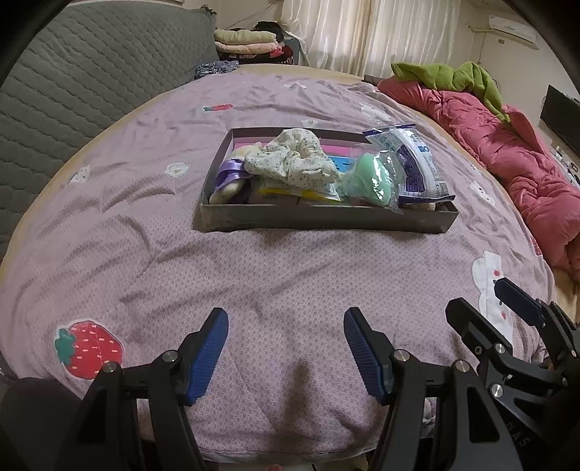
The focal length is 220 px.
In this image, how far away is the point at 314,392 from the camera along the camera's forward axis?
0.444 ft

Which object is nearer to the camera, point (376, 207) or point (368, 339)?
point (368, 339)

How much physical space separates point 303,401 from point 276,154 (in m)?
0.198

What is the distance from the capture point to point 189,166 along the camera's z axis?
0.948ft

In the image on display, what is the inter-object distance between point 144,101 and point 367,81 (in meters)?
1.275

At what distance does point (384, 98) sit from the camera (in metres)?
0.610

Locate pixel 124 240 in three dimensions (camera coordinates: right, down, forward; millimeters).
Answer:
(-171, -14, 188)

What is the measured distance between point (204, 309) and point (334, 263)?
0.400 ft

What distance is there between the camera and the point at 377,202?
0.642ft

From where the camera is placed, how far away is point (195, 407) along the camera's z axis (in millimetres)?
120

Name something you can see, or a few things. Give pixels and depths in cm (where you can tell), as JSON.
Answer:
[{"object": "pink comforter", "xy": [514, 159]}, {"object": "mauve bedspread", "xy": [290, 275], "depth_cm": 19.3}, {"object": "shallow dark tray", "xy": [326, 217], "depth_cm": 20.7}, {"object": "floral scrunchie", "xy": [290, 159], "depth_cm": 18.4}]

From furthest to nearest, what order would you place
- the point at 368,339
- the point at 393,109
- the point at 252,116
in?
1. the point at 393,109
2. the point at 252,116
3. the point at 368,339

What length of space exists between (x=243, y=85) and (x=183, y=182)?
0.562 meters

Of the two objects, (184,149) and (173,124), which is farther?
(173,124)

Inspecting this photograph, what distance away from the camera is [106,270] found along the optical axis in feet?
0.554

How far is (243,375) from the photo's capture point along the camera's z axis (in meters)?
0.139

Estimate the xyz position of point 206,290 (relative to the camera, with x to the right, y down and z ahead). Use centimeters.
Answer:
(-6.6, 3.0, 17.4)

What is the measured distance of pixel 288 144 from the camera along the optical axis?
0.710ft
